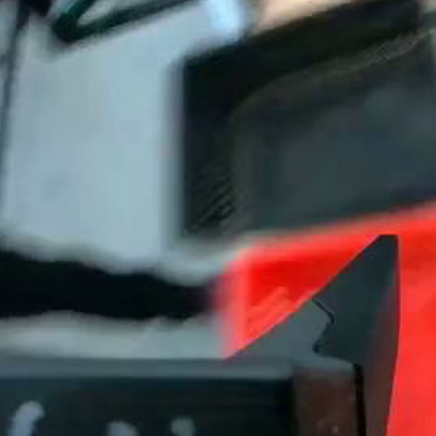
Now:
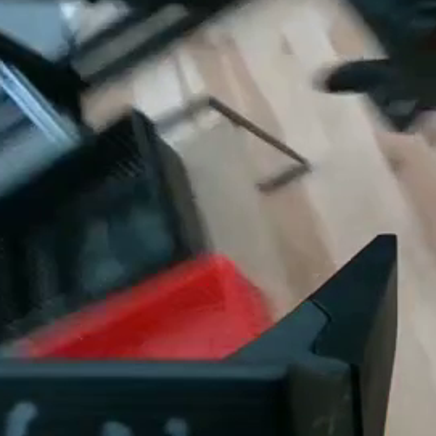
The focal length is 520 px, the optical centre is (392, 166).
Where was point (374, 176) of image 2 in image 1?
out of view
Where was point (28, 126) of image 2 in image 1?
out of view
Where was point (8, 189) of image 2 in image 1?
[228, 45]
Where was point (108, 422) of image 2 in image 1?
on the gripper
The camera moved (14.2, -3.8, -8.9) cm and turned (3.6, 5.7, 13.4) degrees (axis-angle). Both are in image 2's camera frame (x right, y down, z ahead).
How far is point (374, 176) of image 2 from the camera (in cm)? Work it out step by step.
Same point in image 1: out of view, so can't triangulate
Estimated depth ≈ 52.1 cm
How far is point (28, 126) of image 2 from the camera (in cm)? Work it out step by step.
Same point in image 1: out of view, so can't triangulate
Estimated depth ≈ 63.3 cm
